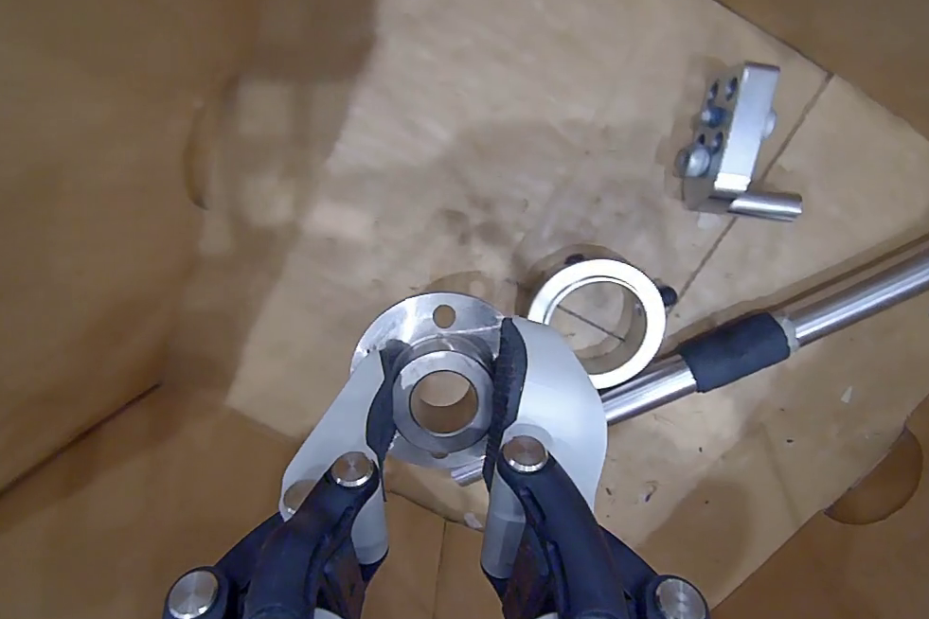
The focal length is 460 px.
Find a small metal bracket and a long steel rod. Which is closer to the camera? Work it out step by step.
Small metal bracket: pixel (731, 141), depth ≈ 12.4 cm
Long steel rod: pixel (868, 296), depth ≈ 14.5 cm
Comparison: 12.4 < 14.5
Closer to the camera: small metal bracket
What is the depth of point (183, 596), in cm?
7.5
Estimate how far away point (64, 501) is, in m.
0.138
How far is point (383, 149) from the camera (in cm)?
15.4
